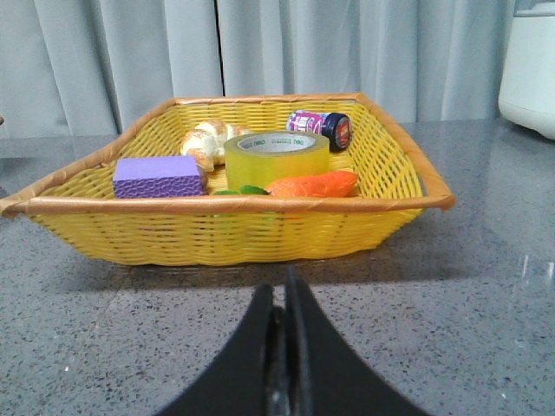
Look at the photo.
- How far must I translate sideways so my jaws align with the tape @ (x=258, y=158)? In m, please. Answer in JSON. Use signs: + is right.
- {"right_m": -0.020}
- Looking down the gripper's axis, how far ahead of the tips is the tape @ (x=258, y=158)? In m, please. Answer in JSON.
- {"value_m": 0.288}
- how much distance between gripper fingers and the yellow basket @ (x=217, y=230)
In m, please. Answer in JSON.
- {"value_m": 0.168}
